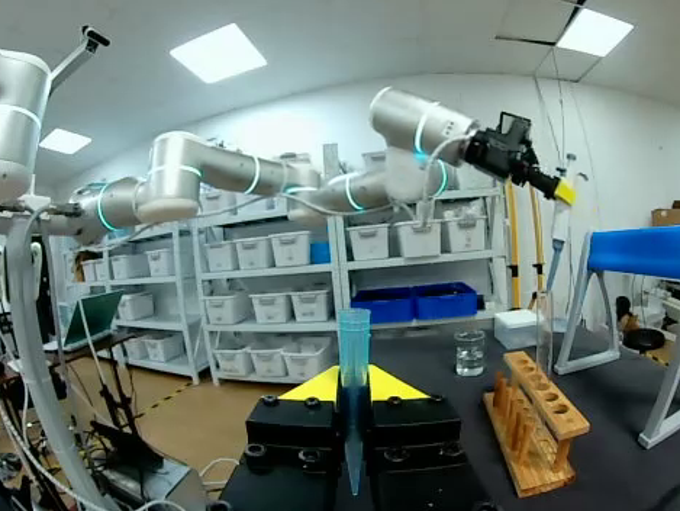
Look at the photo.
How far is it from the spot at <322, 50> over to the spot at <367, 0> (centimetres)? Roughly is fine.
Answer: Around 65 centimetres, point to point.
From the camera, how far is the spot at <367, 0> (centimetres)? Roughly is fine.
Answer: It's about 150 centimetres away.
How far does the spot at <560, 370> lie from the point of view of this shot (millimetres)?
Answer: The spot at <560, 370> sits about 440 millimetres away.
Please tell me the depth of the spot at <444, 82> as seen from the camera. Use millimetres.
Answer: Close to 2418 millimetres.
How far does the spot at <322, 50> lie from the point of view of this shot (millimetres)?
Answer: Around 2073 millimetres.
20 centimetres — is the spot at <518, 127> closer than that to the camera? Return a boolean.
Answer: False
